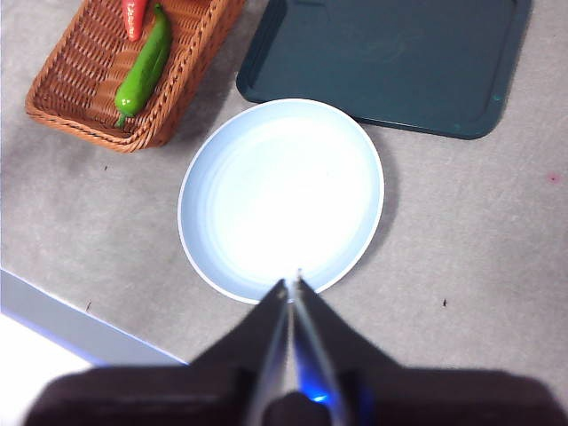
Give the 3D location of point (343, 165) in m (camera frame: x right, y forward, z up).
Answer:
(0.050, 0.383, 0.044)

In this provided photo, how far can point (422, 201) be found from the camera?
35.1 centimetres

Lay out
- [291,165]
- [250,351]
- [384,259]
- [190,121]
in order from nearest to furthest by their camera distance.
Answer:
1. [250,351]
2. [384,259]
3. [291,165]
4. [190,121]

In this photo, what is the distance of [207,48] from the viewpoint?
1.405 feet

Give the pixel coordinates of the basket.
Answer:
[63, 112]

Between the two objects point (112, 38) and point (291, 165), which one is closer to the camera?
point (291, 165)

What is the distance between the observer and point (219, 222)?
0.406 metres

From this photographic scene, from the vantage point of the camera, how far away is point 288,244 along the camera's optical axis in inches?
14.79

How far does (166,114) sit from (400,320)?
287 millimetres

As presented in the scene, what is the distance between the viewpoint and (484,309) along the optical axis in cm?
31.1

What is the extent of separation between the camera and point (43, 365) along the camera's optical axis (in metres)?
0.416

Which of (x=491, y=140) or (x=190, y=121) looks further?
(x=190, y=121)

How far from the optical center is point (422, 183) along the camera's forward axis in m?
0.356

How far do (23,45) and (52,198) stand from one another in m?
0.283

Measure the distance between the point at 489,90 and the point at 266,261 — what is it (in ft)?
0.832

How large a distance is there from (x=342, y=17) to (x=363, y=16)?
0.076 feet

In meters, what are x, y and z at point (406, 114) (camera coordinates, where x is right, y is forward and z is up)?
(0.107, 0.375, 0.091)

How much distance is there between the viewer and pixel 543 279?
0.306m

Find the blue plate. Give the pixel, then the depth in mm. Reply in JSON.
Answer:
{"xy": [204, 258], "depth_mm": 395}
